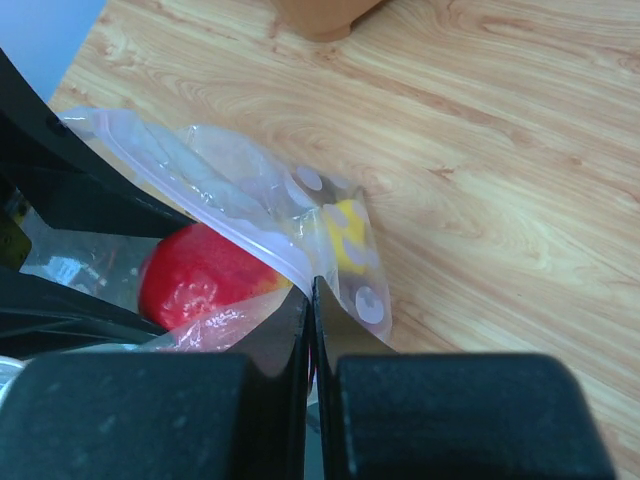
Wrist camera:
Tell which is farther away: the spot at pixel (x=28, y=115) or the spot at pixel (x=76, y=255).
The spot at pixel (x=76, y=255)

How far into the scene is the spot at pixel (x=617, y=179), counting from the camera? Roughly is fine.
Around 32 cm

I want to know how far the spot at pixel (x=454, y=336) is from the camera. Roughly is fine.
Around 34 cm

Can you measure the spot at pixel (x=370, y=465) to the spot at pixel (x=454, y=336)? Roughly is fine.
Around 34 cm

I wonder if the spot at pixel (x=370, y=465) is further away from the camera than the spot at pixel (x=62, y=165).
No

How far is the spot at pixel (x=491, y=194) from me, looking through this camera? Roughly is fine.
Around 35 cm

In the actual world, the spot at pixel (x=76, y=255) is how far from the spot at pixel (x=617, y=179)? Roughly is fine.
Around 40 cm

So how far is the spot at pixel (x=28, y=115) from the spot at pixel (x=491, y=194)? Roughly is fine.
Around 34 cm

